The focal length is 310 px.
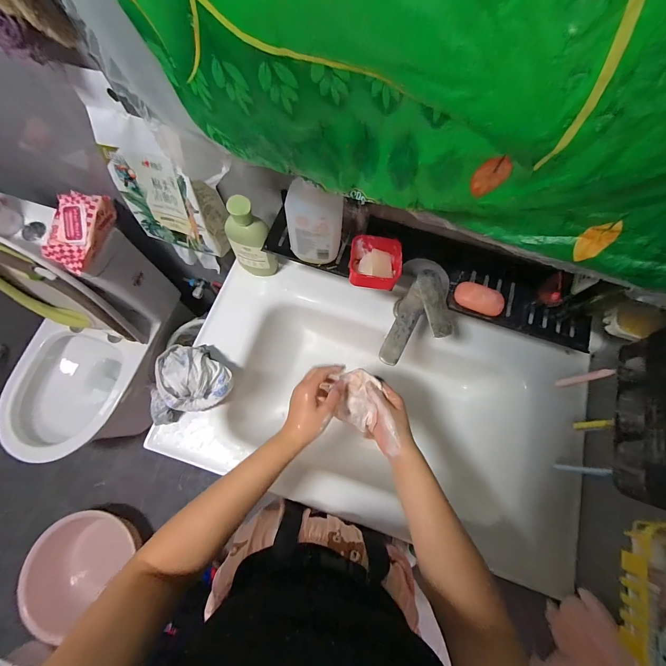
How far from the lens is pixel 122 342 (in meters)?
1.034

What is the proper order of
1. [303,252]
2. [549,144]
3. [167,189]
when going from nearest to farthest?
[549,144]
[303,252]
[167,189]

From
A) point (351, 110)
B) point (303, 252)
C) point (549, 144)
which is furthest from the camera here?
point (303, 252)

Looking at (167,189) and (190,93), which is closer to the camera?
(190,93)

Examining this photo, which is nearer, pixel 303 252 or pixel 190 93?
pixel 190 93

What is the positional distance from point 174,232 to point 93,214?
216mm

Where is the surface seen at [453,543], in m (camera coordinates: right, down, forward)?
(0.145, 0.255, 0.373)

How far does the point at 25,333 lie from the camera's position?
1256 millimetres

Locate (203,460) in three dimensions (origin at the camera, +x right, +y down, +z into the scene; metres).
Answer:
(-0.248, 0.245, 0.591)

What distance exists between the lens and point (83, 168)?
816mm

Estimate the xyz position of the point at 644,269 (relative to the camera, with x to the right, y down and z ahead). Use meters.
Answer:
(0.273, -0.055, 0.270)

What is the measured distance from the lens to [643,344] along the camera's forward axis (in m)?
0.422

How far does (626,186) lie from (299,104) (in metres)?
0.229

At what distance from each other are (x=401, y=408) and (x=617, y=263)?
1.010 feet

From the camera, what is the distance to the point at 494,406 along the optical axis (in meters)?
0.689

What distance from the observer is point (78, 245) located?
0.713 metres

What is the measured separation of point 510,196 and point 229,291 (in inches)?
23.08

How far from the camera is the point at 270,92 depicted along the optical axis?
0.193 meters

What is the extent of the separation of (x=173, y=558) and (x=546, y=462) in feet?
2.150

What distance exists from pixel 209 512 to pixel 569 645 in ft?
2.003

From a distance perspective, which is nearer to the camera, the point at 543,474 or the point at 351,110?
the point at 351,110

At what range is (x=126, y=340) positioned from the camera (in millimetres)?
1020

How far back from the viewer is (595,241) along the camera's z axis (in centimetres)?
27.2
